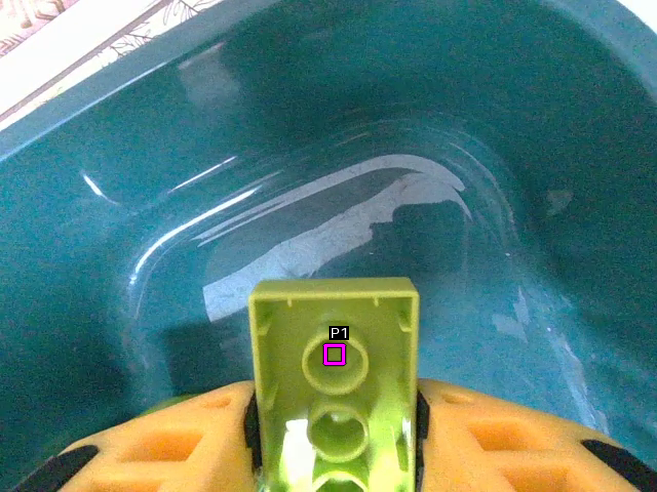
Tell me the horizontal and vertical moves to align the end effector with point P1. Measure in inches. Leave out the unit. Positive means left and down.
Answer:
(+0.0, -0.6)
